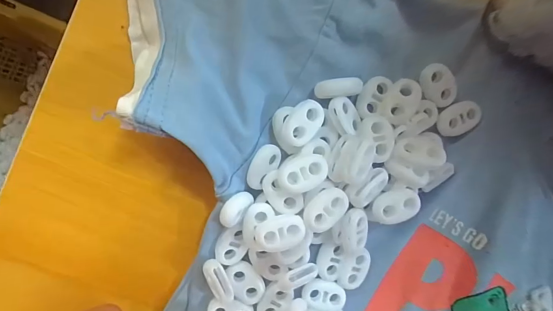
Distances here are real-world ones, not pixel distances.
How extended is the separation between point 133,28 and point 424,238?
0.177m

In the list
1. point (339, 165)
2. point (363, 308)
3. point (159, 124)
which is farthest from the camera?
point (363, 308)

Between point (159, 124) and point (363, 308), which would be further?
point (363, 308)

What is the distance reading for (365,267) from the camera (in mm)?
154

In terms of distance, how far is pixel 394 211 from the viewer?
141 mm

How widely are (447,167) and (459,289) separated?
2.75 inches

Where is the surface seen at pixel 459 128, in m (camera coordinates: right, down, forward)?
(0.093, -0.014, 0.154)

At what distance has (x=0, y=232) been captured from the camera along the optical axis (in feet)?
0.465

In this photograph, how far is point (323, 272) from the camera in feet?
0.499

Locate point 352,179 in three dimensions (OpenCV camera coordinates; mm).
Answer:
(33, 11, 133)

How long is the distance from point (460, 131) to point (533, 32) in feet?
0.169

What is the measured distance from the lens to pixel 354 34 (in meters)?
0.146

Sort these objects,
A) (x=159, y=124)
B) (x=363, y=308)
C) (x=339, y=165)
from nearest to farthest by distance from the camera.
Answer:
(x=159, y=124)
(x=339, y=165)
(x=363, y=308)

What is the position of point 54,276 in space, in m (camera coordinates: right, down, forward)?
(-0.108, 0.058, 0.147)

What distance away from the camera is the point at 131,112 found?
0.110 meters

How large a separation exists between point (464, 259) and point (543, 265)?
0.151 ft

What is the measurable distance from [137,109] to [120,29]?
0.055 metres

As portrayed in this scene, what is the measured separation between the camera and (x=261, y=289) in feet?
0.492

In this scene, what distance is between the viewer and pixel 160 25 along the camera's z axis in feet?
0.440

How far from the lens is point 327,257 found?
15.1cm

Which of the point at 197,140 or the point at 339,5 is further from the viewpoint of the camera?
the point at 339,5

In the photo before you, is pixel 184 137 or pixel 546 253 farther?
pixel 546 253
